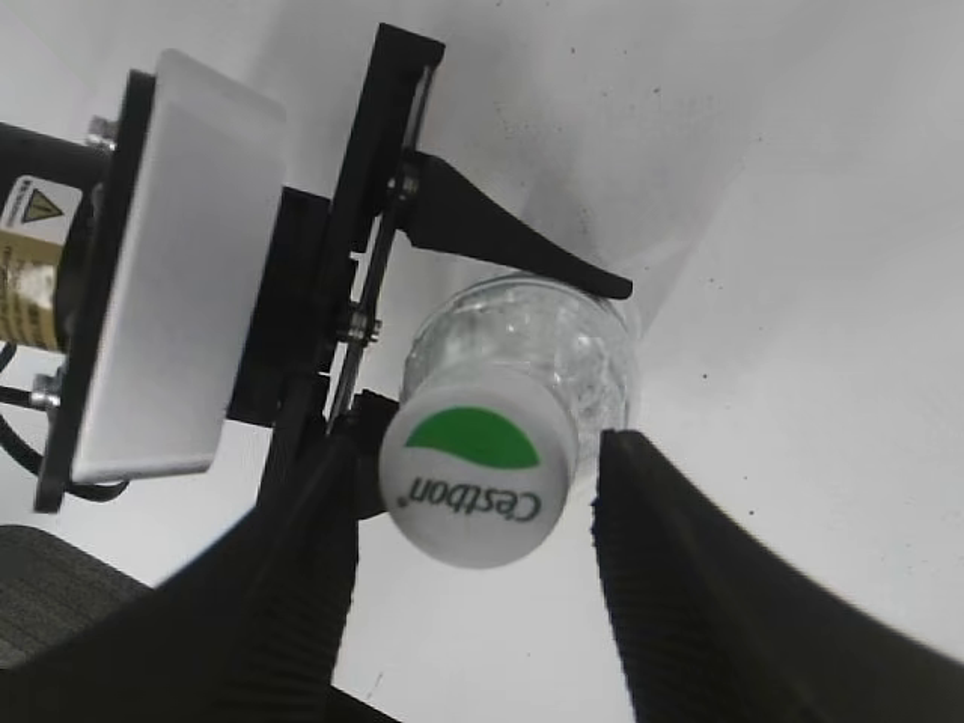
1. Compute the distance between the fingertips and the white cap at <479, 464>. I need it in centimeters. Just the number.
0.6
